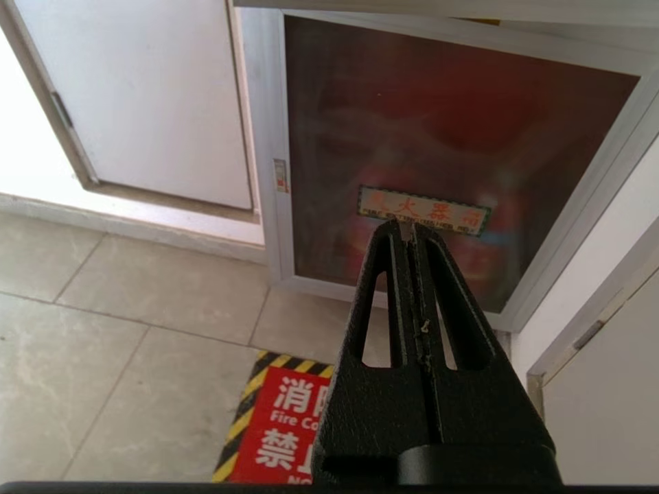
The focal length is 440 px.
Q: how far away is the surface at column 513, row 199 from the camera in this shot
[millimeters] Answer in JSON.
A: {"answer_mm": 822}
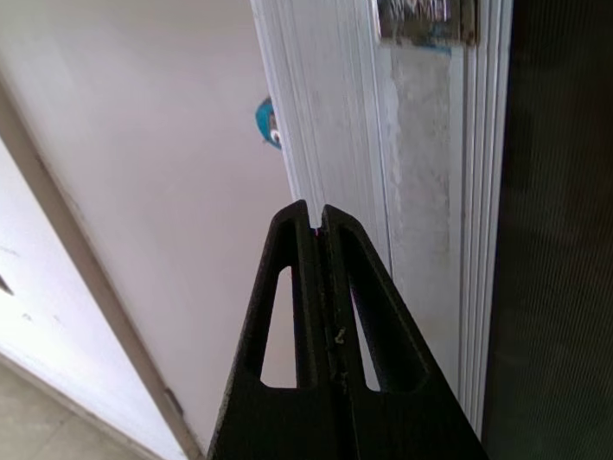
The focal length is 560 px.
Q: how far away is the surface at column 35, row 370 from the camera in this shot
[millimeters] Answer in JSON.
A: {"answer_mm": 1688}
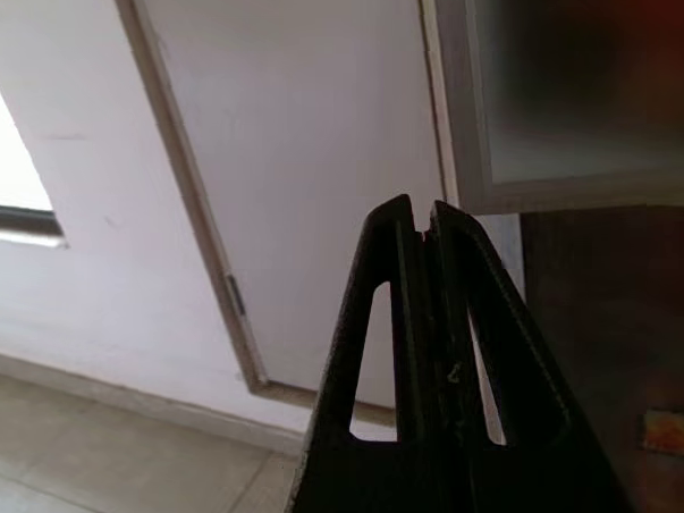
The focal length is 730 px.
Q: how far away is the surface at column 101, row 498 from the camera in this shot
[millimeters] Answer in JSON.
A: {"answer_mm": 1738}
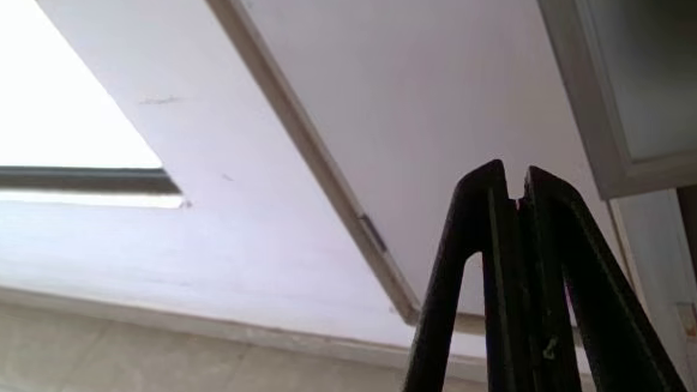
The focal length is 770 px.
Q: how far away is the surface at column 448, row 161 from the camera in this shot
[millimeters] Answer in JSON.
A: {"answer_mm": 1266}
